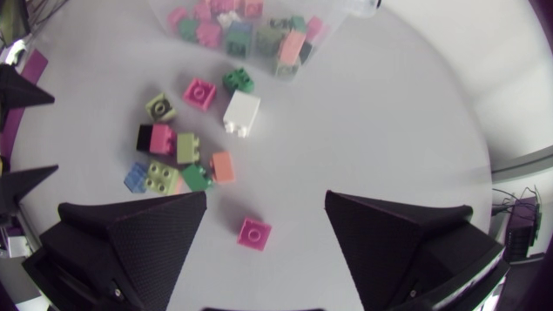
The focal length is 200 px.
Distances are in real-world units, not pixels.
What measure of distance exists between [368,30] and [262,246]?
0.44m

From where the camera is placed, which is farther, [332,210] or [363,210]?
[332,210]

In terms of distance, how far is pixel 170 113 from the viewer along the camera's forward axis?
21.4cm

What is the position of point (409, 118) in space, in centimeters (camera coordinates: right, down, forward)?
(24.7, -6.5, 30.2)

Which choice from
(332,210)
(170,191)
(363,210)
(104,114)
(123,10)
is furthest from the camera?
(123,10)

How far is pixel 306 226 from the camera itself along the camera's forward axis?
9.37 inches

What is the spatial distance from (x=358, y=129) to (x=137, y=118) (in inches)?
12.54

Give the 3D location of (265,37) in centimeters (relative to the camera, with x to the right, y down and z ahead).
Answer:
(-1.1, -12.8, 18.8)

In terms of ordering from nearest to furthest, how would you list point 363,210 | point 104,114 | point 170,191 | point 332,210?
point 363,210, point 332,210, point 170,191, point 104,114

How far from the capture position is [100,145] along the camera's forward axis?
20.4cm

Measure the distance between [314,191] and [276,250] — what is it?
8.9 cm

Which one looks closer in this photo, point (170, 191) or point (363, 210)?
point (363, 210)

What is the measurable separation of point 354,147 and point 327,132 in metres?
0.05

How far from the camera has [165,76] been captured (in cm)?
23.8

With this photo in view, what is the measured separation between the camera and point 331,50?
29.3 centimetres

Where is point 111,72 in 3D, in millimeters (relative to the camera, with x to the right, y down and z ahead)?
(-275, -134, 222)

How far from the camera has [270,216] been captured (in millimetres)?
233

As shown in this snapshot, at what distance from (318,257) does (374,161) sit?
0.16 meters

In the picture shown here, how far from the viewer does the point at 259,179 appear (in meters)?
0.24

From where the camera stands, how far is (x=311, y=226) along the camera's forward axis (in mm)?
239

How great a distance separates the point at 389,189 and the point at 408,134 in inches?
4.27

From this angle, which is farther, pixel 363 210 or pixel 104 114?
pixel 104 114

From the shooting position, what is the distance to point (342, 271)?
0.23 meters
